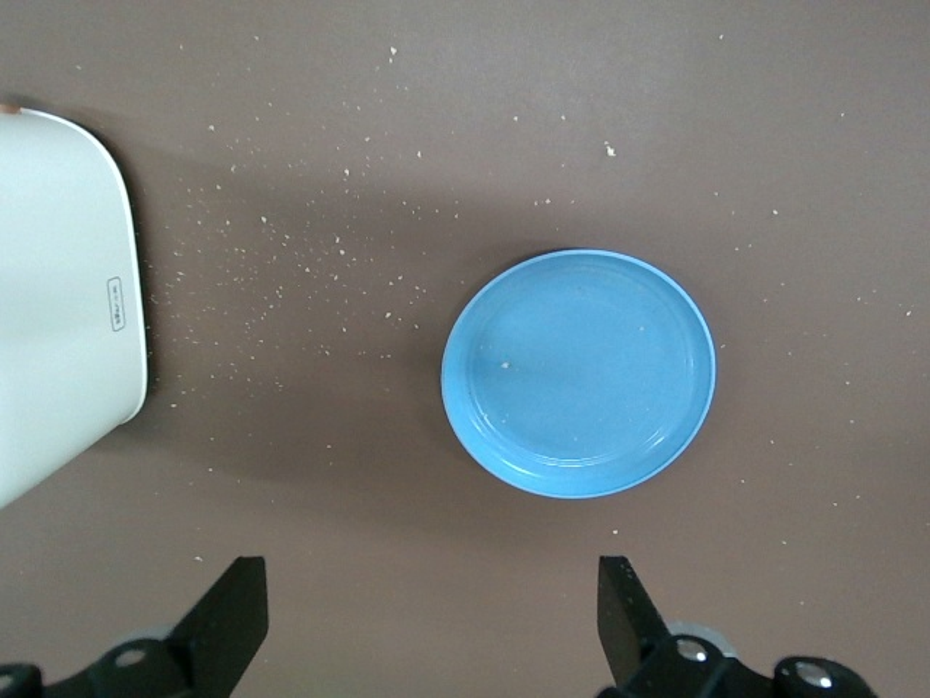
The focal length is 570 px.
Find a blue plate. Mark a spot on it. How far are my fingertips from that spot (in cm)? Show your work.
Where the fingertips would meet: at (434, 568), depth ≈ 16.4 cm
Blue plate: at (579, 364), depth ≈ 42.5 cm
Ahead = object depth - fingertip depth = 42.5 - 16.4 = 26.1 cm
Right of the fingertips ≈ 9.3 cm
Down from the fingertips ≈ -5.5 cm
Straight-line distance = √(ahead² + right² + down²) = √(26.1² + 9.3² + (-5.5)²) = 28.2 cm
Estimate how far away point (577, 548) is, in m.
0.496
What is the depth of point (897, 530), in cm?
47.3
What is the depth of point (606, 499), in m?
0.475
